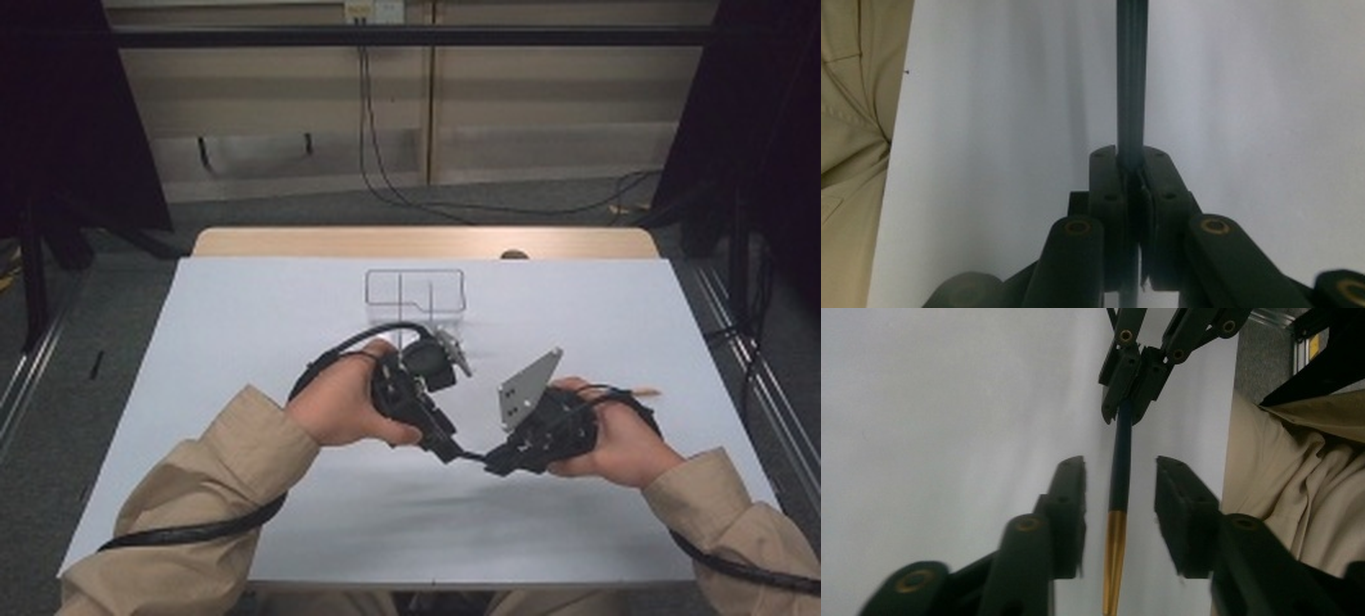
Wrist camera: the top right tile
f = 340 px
Q1. Say the depth of the surface at (1046, 23).
A1. 17.5cm

Q2. The surface at (1111, 101) and the surface at (851, 74): which one is nearer to the camera?
A2. The surface at (1111, 101)

Q3. Looking at this photo, what's the depth of the surface at (932, 265)?
A3. 14.6cm

Q4. how much farther is the surface at (874, 182) compared to the surface at (1079, 66)
A4. 9.8cm

Q5. For this image, determine the depth of the surface at (1347, 93).
A5. 15.6cm

